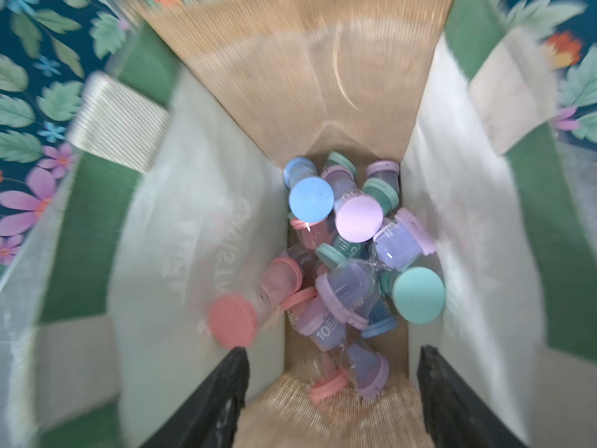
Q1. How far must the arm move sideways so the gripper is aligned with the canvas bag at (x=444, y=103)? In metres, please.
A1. About 0.075 metres to the right.

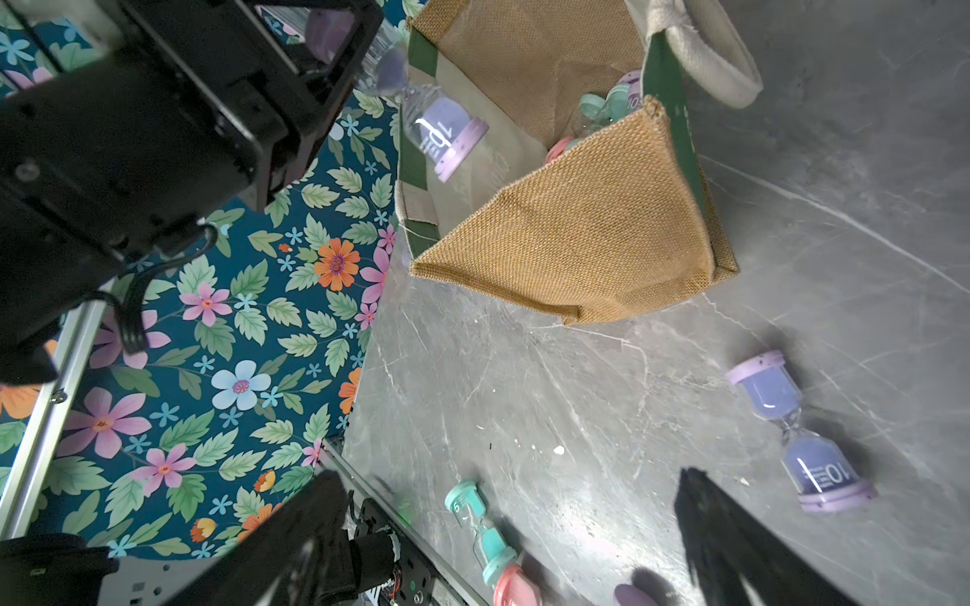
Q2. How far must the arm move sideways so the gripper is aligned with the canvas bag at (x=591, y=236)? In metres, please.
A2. About 0.063 metres to the right.

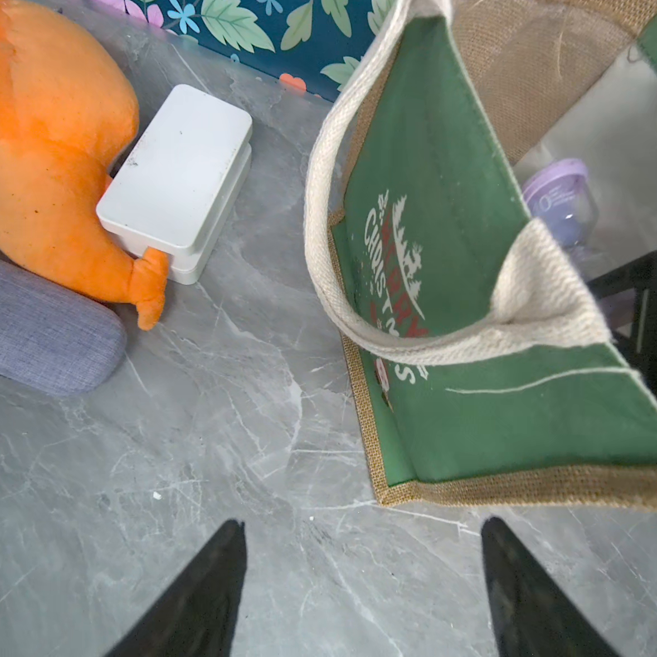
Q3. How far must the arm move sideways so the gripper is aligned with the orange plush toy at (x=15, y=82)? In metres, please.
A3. About 0.223 metres to the left.

